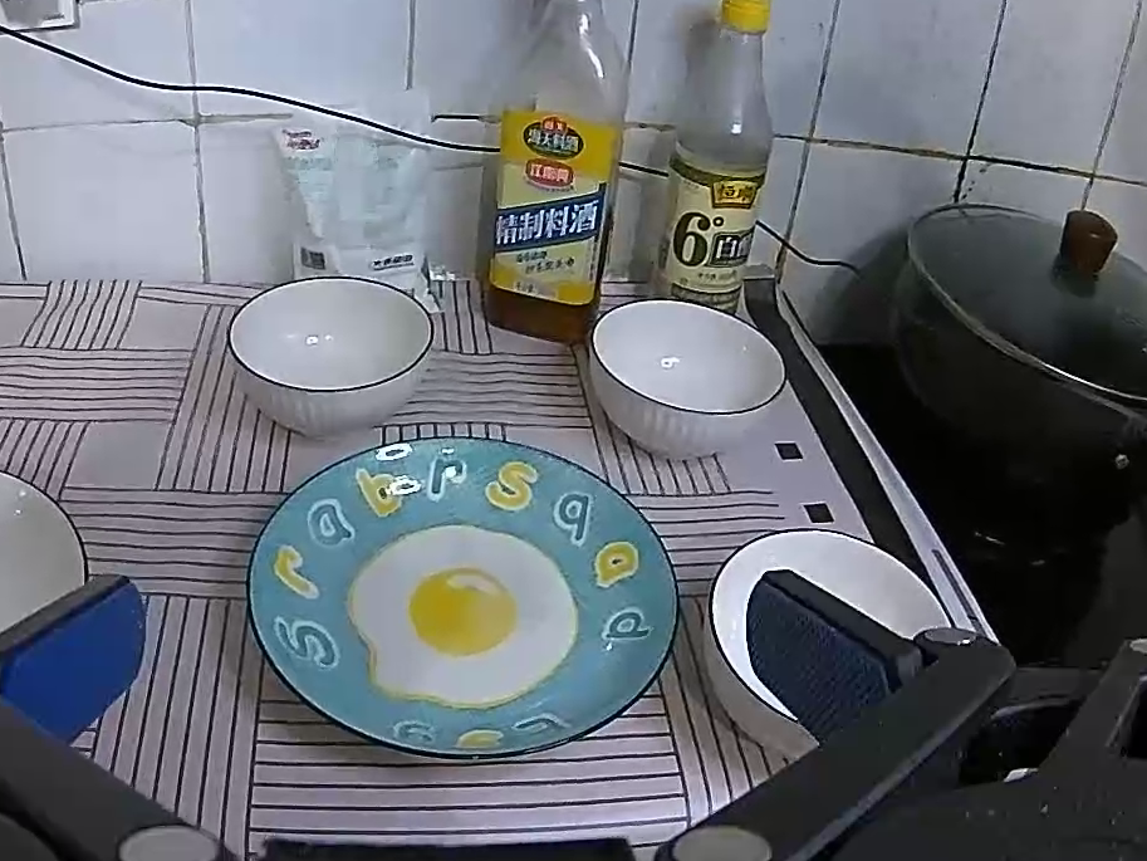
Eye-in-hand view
### The smaller white bowl near column 327, row 353 should sit in the middle of the final image. Trimming is not allowed, only adding canvas: which side, right or left?
A. left
B. right
A

### To group a napkin with the smaller white bowl near column 327, row 353, which side of the photo, left or right, should it be placed on?
A. left
B. right
A

